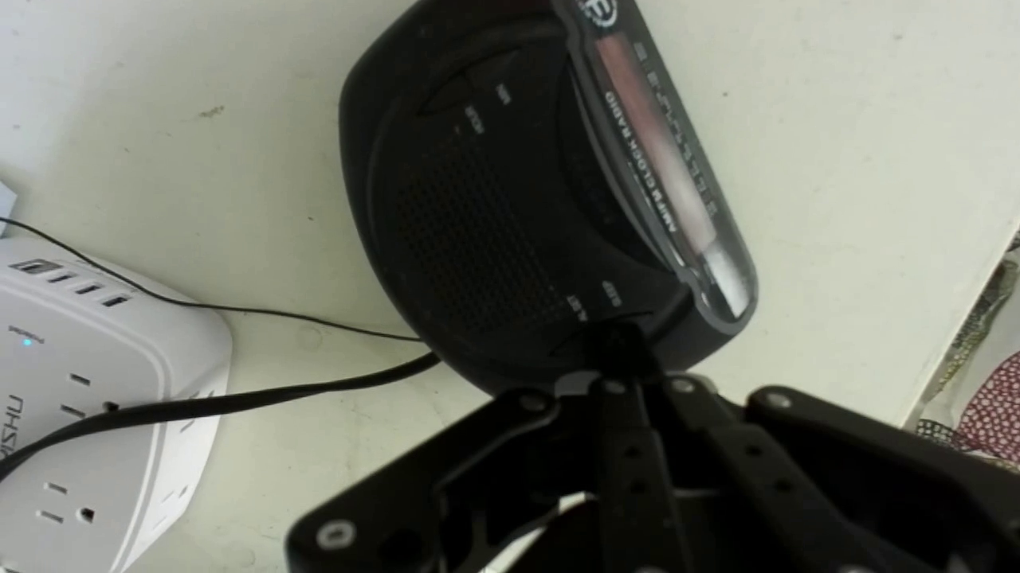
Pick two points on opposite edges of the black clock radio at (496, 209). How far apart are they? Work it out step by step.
Real size: about 10.8 cm
Edges: (371, 265), (691, 123)
Size in pixels = sqrt((691 - 371)^2 + (265 - 123)^2) = 350 px
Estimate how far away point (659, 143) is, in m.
0.170
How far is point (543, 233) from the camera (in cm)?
16.0
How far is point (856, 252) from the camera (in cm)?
20.7
